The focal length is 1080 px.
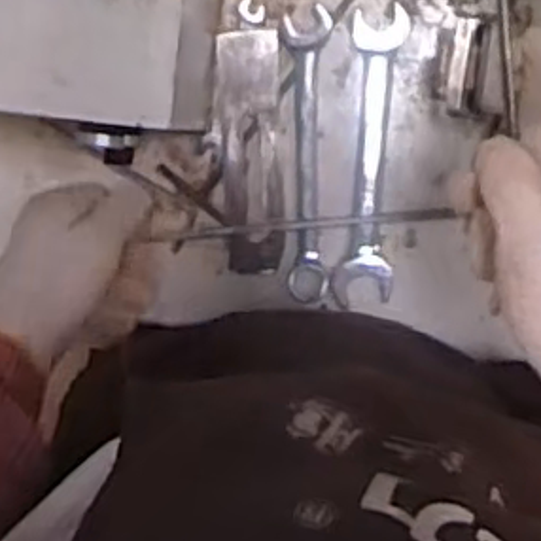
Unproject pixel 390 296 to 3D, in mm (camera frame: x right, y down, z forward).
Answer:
(86, 18, 780)

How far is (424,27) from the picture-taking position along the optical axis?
2.484ft

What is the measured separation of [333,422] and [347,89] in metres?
0.407

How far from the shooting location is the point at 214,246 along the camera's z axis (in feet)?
2.629

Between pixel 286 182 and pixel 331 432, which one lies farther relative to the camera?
pixel 286 182

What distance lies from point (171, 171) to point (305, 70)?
121 millimetres

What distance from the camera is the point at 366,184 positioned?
78.6 cm

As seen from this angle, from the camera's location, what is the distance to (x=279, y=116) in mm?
778

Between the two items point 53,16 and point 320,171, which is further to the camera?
point 320,171

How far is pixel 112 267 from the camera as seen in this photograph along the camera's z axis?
63.6 cm

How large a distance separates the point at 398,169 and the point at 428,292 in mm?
90

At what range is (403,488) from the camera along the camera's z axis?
35.7 cm

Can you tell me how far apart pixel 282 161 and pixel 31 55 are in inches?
9.59

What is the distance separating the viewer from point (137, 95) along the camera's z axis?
591 mm

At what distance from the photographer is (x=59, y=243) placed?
0.626 metres

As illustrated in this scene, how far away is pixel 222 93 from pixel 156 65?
0.185 m

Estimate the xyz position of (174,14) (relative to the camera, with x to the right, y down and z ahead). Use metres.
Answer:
(-0.052, -0.140, 0.589)

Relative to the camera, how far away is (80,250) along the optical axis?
0.624 m

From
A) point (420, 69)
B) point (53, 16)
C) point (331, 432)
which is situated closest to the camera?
point (331, 432)

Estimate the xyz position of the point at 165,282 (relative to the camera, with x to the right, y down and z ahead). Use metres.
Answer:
(-0.078, 0.009, 0.797)

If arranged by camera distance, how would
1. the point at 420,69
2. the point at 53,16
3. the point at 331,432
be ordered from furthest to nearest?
the point at 420,69 > the point at 53,16 > the point at 331,432

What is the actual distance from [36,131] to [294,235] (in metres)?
0.203
